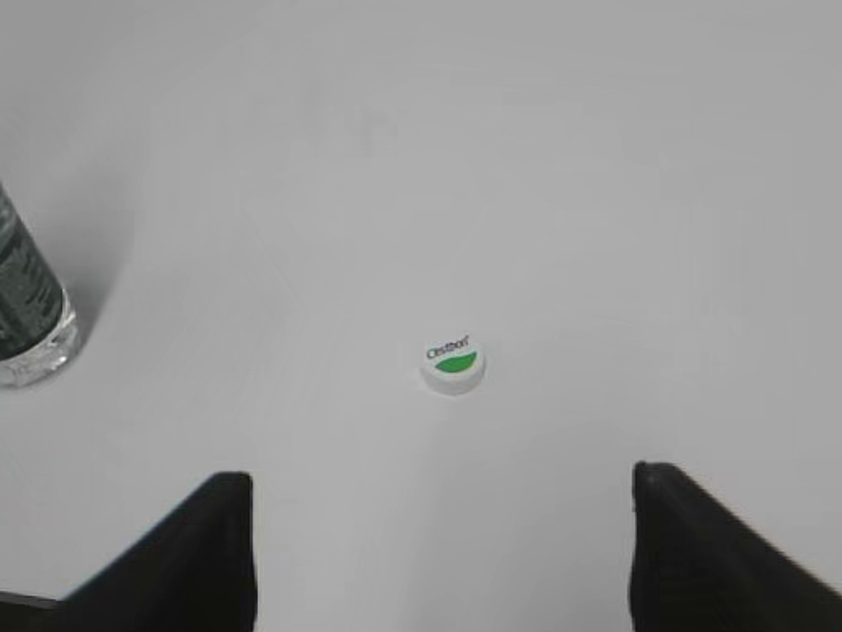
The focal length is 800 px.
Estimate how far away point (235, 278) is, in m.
0.419
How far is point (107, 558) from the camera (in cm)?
33.5
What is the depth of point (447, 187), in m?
0.461
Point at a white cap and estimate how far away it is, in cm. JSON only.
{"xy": [455, 360], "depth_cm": 37.8}
